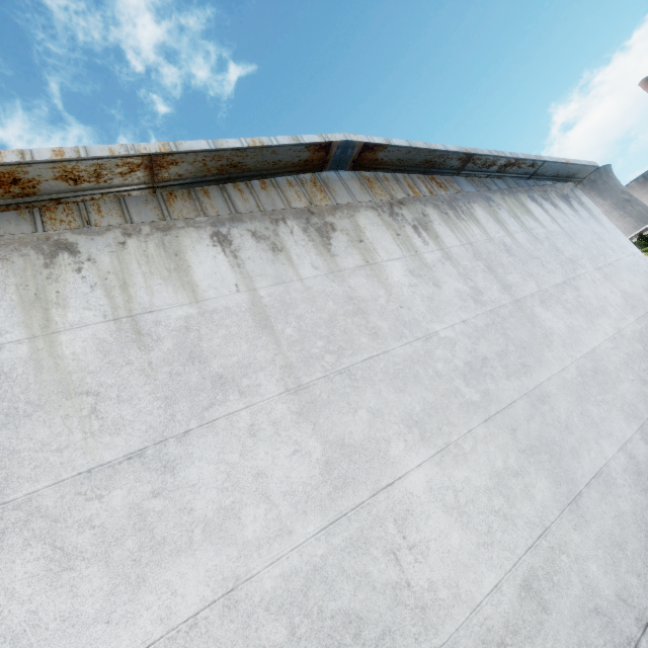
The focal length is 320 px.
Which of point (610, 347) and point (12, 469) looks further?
point (610, 347)

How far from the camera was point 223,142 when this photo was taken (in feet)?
14.6

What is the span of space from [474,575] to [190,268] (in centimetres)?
463

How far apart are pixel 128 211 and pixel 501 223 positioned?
7.10 meters

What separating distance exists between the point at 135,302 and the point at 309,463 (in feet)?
8.43

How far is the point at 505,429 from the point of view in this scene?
439cm

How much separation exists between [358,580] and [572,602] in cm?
254

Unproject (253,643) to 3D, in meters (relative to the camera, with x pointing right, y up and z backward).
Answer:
(-0.55, -2.52, -2.55)

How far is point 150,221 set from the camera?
4.16 meters

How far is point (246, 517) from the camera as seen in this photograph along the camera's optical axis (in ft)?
9.65

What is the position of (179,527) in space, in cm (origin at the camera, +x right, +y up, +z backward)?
(-123, -173, -275)

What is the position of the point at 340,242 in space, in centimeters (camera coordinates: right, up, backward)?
(26, 129, -512)

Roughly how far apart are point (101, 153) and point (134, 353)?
234 cm

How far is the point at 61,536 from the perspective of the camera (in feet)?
8.18

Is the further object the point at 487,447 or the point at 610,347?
the point at 610,347

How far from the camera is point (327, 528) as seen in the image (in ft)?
10.2

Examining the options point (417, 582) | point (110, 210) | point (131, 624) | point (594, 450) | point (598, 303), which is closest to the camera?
point (131, 624)

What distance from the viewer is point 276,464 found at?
3.24m

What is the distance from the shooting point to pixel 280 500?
122 inches

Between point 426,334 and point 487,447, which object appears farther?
point 426,334

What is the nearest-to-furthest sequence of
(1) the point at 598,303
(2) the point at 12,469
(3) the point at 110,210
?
(2) the point at 12,469 → (3) the point at 110,210 → (1) the point at 598,303

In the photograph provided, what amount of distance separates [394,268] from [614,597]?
4839 millimetres

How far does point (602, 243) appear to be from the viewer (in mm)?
8312
